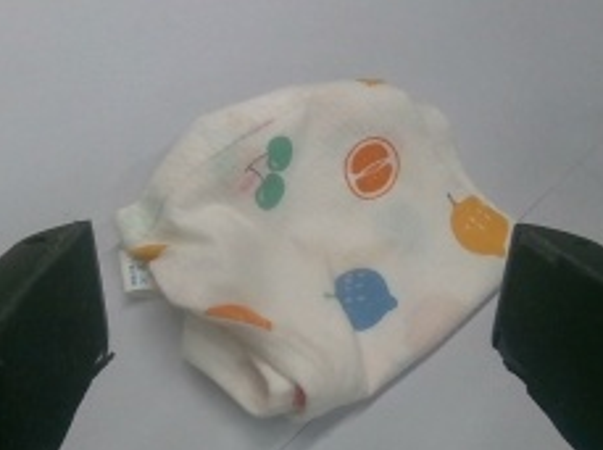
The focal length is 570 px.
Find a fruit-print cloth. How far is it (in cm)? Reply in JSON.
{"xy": [312, 227], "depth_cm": 24.6}
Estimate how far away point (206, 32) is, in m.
0.316
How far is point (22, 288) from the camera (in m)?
0.082
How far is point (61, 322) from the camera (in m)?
0.094
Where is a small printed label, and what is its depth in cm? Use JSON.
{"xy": [138, 282], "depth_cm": 23.3}
